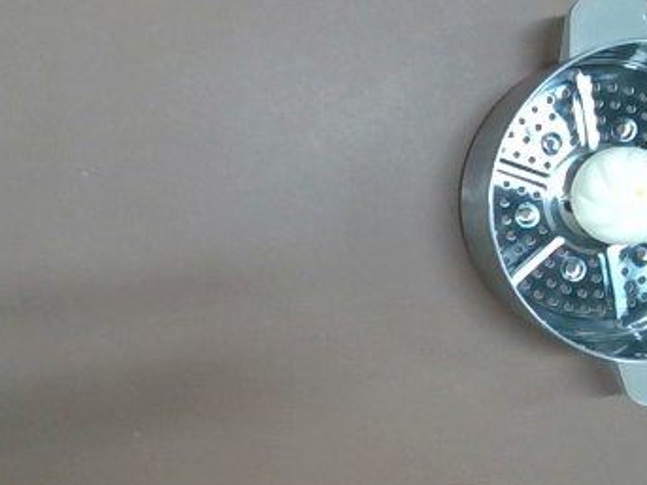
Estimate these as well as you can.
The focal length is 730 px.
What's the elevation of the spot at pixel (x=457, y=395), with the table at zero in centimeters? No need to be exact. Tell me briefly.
The spot at pixel (x=457, y=395) is 0 cm above the table.

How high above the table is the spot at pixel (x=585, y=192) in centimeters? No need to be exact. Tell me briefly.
The spot at pixel (x=585, y=192) is 2 cm above the table.

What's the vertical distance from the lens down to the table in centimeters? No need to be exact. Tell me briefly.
The lens's height over the table is 60 cm.

